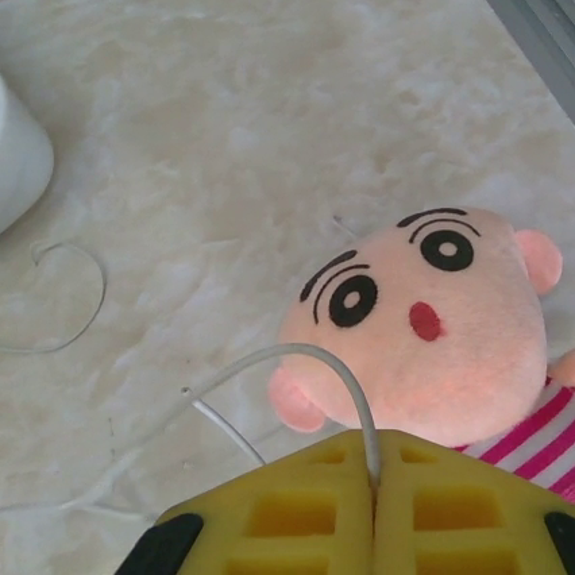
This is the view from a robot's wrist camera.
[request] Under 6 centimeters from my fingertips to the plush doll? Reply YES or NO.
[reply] NO
